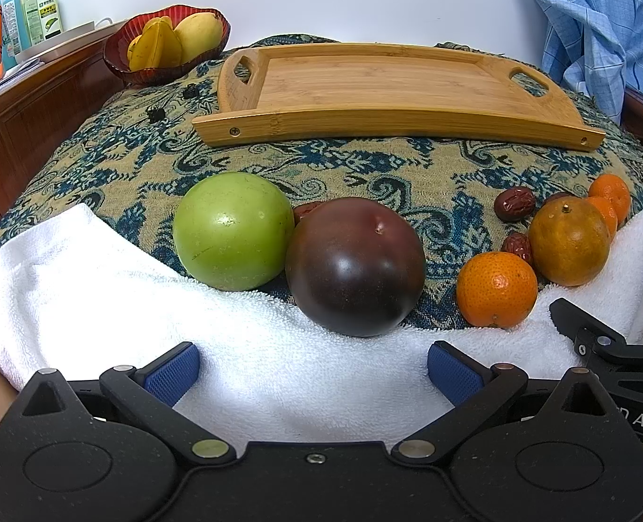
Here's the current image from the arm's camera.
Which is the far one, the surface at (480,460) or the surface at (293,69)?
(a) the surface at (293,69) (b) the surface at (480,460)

(a)

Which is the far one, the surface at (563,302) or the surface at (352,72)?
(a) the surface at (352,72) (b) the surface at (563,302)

(a)

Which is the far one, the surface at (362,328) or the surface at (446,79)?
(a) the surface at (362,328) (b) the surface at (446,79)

(b)

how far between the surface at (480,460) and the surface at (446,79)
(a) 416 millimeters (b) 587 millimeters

(a)

